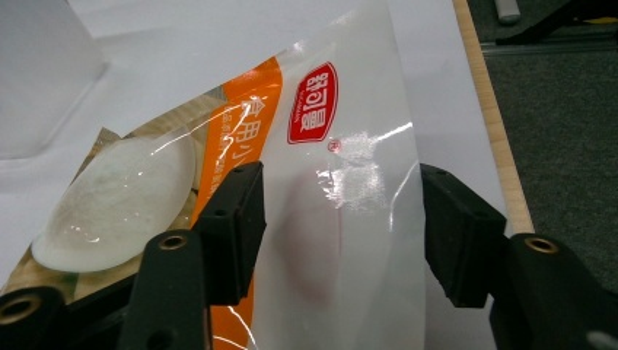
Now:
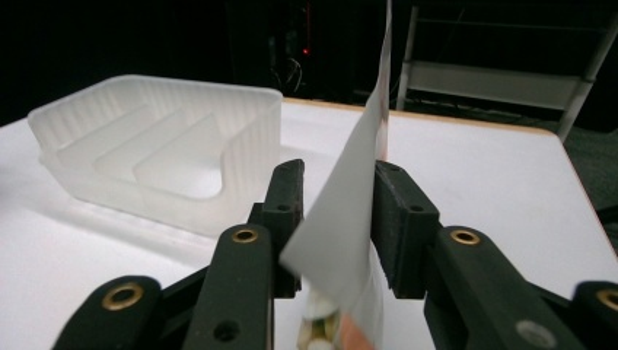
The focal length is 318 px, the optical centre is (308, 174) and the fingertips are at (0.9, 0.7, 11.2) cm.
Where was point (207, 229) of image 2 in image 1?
[13, 149]
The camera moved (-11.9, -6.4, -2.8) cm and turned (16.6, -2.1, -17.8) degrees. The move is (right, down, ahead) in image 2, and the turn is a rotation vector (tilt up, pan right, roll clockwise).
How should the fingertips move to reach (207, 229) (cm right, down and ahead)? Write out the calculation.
Same point in image 1: (13, 149)
Lens distortion: small
Without the rotation = (13, 149) rotated by (-16.6, 2.1, 17.8) degrees = (46, 156)
Shift in x = 46 - 207 = -161 px
Pixels from centre = 46 - 308 = -262 px
Depth = (focal length * move right - pixels from centre * move ahead) / shift = (318 * (-11.9) - (-262) * (-2.8)) / (-161) = (-3784.2 - 733.6) / (-161) = -4517.8 / (-161) = 28.1 cm
Right of the camera = (x - centre x) * depth / focal length = (207 - 308) * 28.1 / 318 = -8.9 cm
Down from the camera = (y - centre y) * depth / focal length = (229 - 174) * 28.1 / 318 = 4.9 cm
Offset = (right, down, depth) - fingertips = (-8.9, 4.9, 28.1) - (0.9, 0.7, 11.2) = (-9.8, 4.2, 16.9) cm
Between the fingers? no
